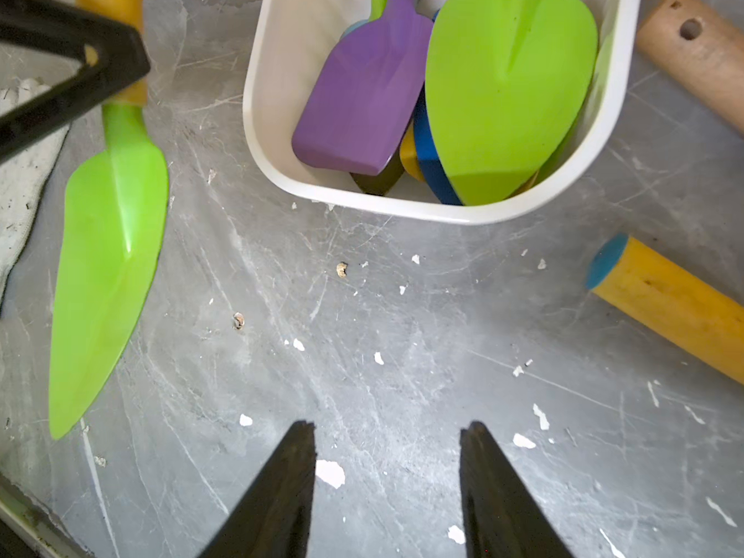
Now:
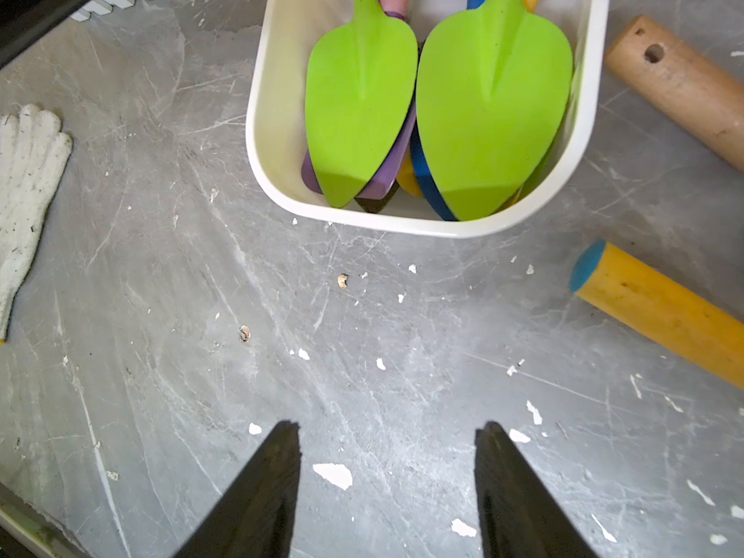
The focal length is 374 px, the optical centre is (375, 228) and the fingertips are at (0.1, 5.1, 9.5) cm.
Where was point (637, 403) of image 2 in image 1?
[654, 412]
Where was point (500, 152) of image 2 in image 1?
[514, 135]
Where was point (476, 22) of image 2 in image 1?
out of view
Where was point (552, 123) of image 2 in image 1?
[572, 106]
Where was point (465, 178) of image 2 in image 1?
[475, 162]
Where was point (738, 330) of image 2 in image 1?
out of view
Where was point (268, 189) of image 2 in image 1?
[266, 169]
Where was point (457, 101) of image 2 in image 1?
[469, 78]
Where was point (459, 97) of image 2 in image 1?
[471, 74]
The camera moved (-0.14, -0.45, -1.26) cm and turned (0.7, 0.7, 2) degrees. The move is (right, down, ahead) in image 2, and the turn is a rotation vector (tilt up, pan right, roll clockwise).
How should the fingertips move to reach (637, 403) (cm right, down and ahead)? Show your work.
In image 1: (654, 412)
Lens distortion: small
Corrected for the turn = (654, 412) rotated by (-0.7, -0.7, -2) degrees = (655, 406)
Parallax in x = 655 - 637 = 18 px
Pixels from centre = 655 - 375 = 280 px
Depth = (focal length * move right - pixels from centre * move ahead) / parallax = (374 * (-0.14) - 280 * (-1.26)) / 18 = (-52.36 - (-352.8)) / 18 = 300.44 / 18 = 16.7 cm
Right of the camera ≈ 11.7 cm
Down from the camera ≈ 7.3 cm
From the fingertips = (right, down, depth) - fingertips = (11.7, 7.3, 16.7) - (0.1, 5.1, 9.5) = (11.6, 2.2, 7.2) cm
Is that point where the fingertips would close? no
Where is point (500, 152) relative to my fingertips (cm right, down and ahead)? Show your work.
In image 1: (514, 135)
Lens distortion: small
Corrected for the turn = (514, 135) rotated by (-0.7, -0.7, -2) degrees = (505, 136)
Parallax in y = 136 - 152 = -16 px
Pixels from centre = 136 - 228 = -92 px
Depth = (focal length * move down - pixels from centre * move ahead) / parallax = (374 * (-0.45) - (-92) * (-1.26)) / (-16) = (-168.3 - 115.92) / (-16) = -284.22 / (-16) = 17.8 cm
Right of the camera ≈ 6.0 cm
Down from the camera ≈ -3.4 cm
From the fingertips = (right, down, depth) - fingertips = (6.0, -3.4, 17.8) - (0.1, 5.1, 9.5) = (5.9, -8.5, 8.3) cm
Is that point where the fingertips would close? no
